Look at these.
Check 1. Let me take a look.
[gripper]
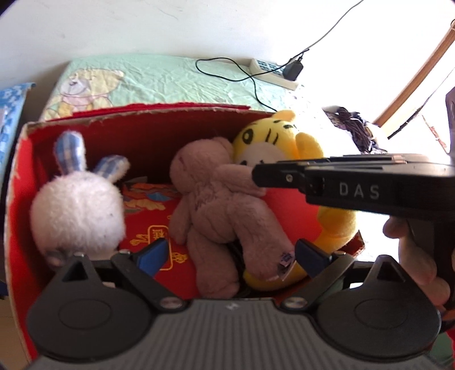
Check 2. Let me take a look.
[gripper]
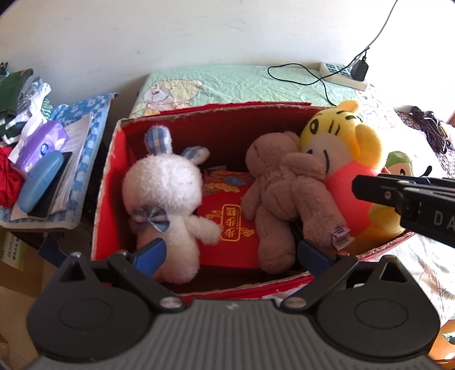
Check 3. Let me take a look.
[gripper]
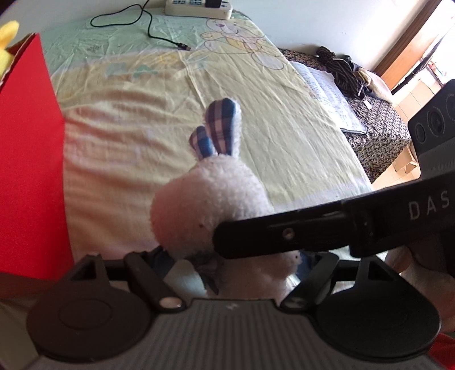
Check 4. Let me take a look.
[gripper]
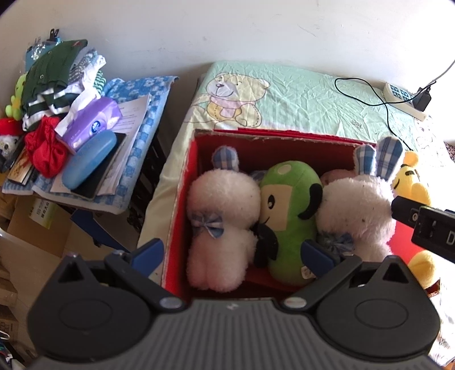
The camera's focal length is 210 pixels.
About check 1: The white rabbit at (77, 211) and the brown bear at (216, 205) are one hundred eleven millimetres apart.
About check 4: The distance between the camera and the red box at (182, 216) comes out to one hundred ninety-six millimetres.
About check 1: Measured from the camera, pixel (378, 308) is forty-eight millimetres away.
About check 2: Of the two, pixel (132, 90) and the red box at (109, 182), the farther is pixel (132, 90).
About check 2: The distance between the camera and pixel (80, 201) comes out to three hundred twenty-six millimetres.
